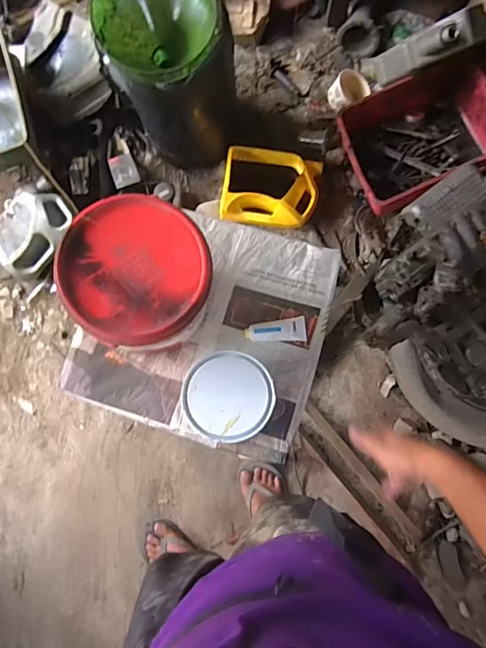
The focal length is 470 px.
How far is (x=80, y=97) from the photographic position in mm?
1446

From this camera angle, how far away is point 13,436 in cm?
146.4

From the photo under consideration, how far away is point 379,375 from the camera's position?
4.759ft

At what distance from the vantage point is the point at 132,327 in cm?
54.3

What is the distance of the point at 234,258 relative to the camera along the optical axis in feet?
2.467

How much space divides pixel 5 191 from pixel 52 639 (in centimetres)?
139.1

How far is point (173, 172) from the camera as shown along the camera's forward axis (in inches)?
60.90

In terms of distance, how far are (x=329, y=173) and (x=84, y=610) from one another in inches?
61.10

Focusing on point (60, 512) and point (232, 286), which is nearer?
point (232, 286)

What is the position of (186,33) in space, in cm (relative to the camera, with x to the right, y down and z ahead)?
(-12.2, -62.7, 100.6)

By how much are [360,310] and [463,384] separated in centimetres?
30.9

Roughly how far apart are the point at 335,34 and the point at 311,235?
69.8 cm

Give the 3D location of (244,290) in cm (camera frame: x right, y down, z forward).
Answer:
(0.2, -5.4, 74.1)

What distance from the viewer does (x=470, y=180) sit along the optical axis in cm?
95.7

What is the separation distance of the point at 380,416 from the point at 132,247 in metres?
1.116

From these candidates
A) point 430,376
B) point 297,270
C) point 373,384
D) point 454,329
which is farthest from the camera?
point 373,384

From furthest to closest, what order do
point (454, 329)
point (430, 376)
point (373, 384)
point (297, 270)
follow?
1. point (373, 384)
2. point (430, 376)
3. point (454, 329)
4. point (297, 270)

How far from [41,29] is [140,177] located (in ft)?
1.874

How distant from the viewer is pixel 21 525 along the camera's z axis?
1417 mm

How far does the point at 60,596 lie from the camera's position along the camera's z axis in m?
1.377

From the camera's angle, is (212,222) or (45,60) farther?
(45,60)

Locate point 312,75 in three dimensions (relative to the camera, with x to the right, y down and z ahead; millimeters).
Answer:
(238, -851, 1594)

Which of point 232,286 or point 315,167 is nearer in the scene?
point 232,286
